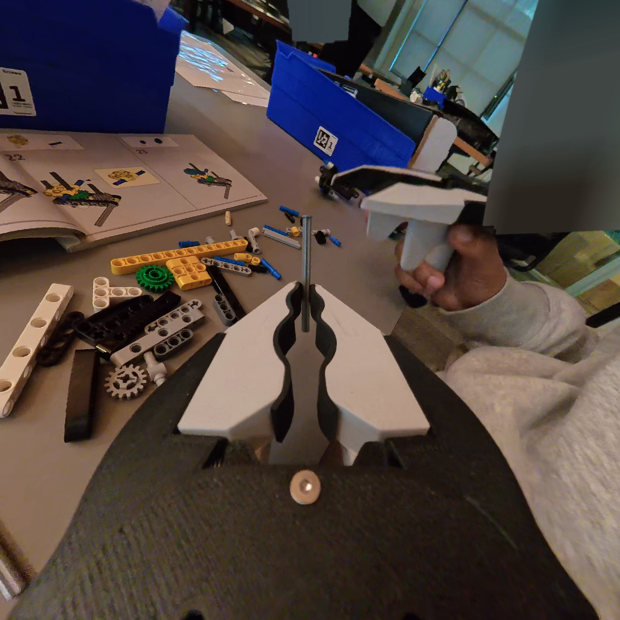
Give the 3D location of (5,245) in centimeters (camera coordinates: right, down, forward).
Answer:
(-17.5, -3.7, 15.0)

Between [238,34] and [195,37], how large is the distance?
5.33m

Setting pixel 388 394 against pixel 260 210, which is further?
pixel 260 210

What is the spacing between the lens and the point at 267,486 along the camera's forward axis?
0.05m

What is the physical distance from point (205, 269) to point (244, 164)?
0.703 ft

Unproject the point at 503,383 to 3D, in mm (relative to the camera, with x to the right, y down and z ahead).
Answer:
(139, 53, 187)

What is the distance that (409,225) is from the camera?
0.592 ft

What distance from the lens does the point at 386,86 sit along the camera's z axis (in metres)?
1.39

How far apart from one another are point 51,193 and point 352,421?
24.5cm

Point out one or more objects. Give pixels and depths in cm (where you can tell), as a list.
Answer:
- small black partly built assembly [326,181]
- open instruction booklet [134,188]: 21.9 cm
- thin grey axle [305,255]: 13.9 cm
- yellow beam [181,255]: 19.7 cm

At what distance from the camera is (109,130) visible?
25.0 cm

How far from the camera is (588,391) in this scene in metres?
0.15

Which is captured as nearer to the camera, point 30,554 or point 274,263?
point 30,554

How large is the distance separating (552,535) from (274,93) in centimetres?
61.3

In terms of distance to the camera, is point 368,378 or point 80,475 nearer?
point 368,378

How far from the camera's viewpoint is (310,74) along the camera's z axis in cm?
40.9

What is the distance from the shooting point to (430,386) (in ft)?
0.25

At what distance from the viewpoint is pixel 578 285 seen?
3.04 m
